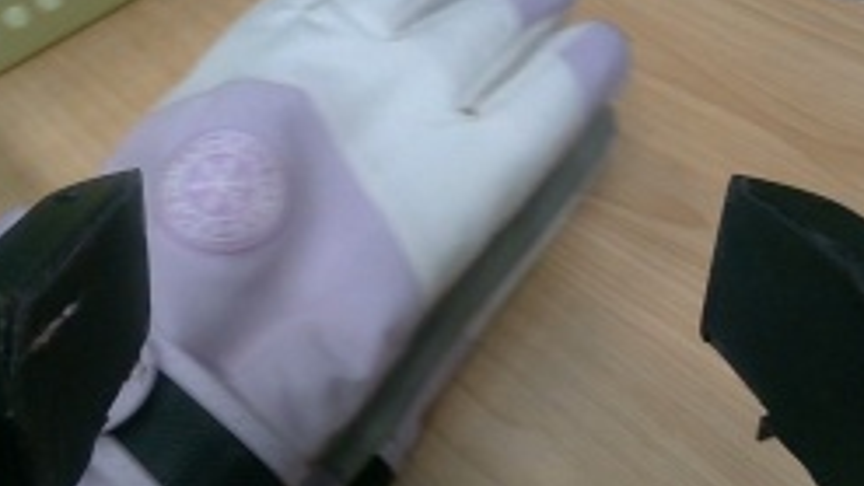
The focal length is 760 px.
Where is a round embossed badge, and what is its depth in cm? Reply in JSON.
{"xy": [222, 194], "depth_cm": 16.5}
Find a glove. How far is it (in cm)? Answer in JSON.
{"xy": [365, 124], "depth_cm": 18.6}
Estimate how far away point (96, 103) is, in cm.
29.8
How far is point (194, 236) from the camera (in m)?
0.161
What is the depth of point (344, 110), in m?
0.187
